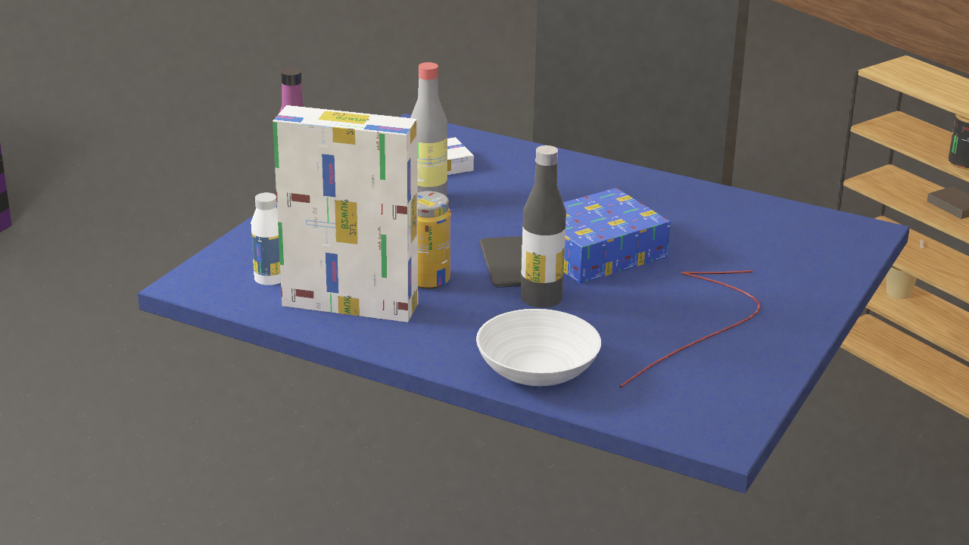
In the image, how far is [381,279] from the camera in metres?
2.22

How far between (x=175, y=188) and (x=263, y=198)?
2.28 meters

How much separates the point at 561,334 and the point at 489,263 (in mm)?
245

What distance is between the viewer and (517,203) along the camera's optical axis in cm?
257.9

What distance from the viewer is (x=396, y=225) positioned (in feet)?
7.12

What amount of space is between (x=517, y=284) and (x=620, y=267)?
0.16 m

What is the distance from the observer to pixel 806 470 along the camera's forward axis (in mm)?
3349

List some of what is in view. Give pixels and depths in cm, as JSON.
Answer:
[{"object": "box", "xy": [347, 212], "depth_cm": 217.9}]

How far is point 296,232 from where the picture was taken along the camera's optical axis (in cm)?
221.3

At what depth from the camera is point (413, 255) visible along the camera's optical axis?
222.6cm

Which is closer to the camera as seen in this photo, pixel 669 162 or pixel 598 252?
pixel 598 252

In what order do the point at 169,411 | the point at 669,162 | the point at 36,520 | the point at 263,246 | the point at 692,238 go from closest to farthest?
the point at 263,246 → the point at 692,238 → the point at 36,520 → the point at 169,411 → the point at 669,162

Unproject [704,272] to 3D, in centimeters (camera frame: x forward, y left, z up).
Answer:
(237.7, -32.5, 0.1)

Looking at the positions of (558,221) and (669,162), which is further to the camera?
(669,162)

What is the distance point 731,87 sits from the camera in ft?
12.12

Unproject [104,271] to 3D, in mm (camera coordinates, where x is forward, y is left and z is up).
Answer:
(4059, 957, 3)

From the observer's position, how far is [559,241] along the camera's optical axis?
2243 mm

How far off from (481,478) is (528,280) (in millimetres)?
1117
